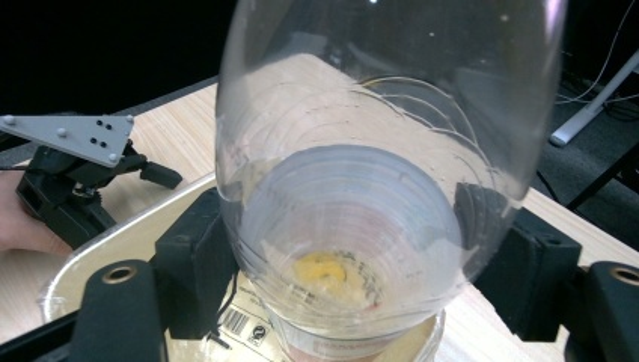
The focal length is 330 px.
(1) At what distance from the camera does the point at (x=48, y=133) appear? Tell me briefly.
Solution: The depth at the point at (x=48, y=133) is 227 millimetres.
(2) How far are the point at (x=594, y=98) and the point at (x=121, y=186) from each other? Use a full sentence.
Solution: The point at (x=594, y=98) and the point at (x=121, y=186) are 1921 millimetres apart.
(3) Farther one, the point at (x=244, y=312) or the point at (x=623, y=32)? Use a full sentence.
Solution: Of the point at (x=244, y=312) and the point at (x=623, y=32), the one with the larger depth is the point at (x=623, y=32).
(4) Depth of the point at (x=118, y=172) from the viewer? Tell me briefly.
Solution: The depth at the point at (x=118, y=172) is 330 millimetres.
